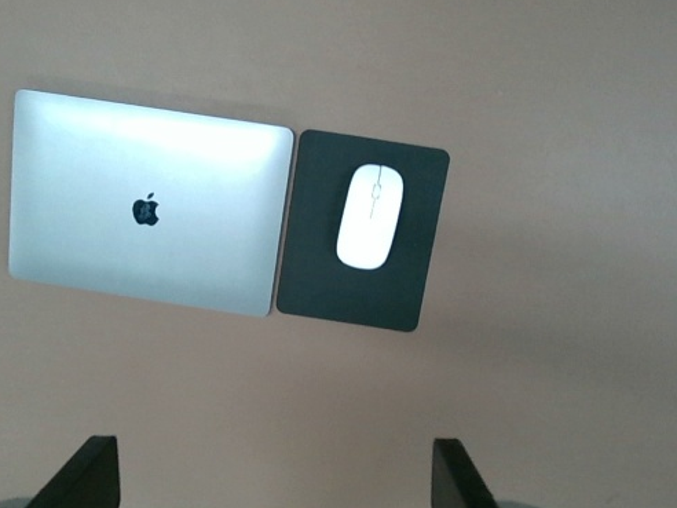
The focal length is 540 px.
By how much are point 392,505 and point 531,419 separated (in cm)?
20.1

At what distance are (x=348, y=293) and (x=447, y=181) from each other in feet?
0.546

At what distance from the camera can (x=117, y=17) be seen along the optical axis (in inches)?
21.70

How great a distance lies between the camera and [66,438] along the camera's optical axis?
0.634 meters

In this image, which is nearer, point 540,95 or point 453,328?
point 540,95

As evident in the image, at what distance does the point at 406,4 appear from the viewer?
559 millimetres

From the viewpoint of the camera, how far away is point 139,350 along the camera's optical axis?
61.6 cm

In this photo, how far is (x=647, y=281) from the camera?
24.38 inches

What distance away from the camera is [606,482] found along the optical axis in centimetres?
66.4

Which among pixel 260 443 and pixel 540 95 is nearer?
pixel 540 95

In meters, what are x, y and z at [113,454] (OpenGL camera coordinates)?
(-0.063, -0.056, -0.144)

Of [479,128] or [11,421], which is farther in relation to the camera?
[11,421]

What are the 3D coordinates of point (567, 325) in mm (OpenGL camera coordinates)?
(263, -83, -626)

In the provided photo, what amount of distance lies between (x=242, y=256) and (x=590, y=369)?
0.426 meters

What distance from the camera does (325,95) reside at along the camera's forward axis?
572 millimetres

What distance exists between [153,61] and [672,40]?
1.784 feet

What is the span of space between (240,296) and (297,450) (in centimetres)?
20.6

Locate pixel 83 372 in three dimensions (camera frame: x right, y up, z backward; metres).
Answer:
(-0.307, -0.142, -0.619)

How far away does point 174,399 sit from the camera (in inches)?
24.74

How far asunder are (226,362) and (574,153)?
1.493ft

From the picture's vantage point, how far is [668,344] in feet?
2.078
